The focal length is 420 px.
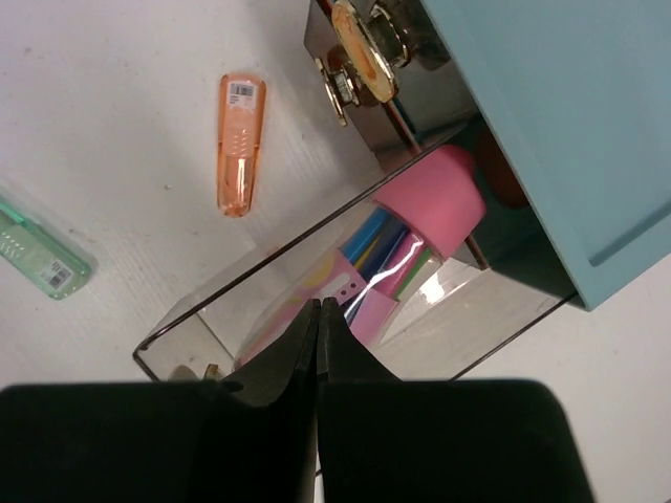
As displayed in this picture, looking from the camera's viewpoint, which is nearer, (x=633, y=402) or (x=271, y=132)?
(x=271, y=132)

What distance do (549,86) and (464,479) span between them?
14.0cm

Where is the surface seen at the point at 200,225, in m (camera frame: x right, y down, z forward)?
(-0.087, -0.018, 0.264)

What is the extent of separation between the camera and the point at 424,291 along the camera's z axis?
0.293m

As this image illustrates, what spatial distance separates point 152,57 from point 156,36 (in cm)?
1.2

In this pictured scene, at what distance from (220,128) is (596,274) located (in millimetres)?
208

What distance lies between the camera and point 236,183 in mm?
252

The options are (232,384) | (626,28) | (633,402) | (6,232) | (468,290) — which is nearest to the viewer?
(232,384)

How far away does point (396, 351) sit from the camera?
0.964 ft

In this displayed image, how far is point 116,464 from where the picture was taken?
30 mm

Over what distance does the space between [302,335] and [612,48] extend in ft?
0.449

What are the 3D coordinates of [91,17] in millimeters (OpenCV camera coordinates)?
(-142, -137, 236)

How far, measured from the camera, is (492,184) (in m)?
0.163

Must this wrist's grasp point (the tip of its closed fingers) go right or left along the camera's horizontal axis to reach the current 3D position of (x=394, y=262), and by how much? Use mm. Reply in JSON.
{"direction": "right", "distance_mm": 28}

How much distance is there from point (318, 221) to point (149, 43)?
0.481 feet

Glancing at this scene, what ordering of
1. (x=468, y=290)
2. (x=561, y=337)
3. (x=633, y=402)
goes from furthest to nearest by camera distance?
(x=633, y=402) → (x=561, y=337) → (x=468, y=290)

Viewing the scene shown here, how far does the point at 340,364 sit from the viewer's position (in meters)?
0.087

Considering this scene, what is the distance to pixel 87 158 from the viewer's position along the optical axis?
0.247 m

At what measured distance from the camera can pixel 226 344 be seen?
27.9 centimetres

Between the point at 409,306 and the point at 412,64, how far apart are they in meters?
0.177

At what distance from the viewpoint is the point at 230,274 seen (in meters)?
0.272

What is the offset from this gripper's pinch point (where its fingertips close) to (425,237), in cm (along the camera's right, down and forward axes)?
(4.0, -2.6, 1.5)

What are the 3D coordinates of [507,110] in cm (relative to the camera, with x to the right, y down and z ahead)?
(5.5, -4.6, 13.2)

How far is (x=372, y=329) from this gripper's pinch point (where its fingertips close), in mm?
33

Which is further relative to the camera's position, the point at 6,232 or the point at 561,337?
the point at 561,337

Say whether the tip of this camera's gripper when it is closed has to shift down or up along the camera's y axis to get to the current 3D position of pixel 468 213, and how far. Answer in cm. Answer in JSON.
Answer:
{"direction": "up", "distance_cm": 3.6}

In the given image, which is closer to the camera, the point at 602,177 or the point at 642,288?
the point at 602,177
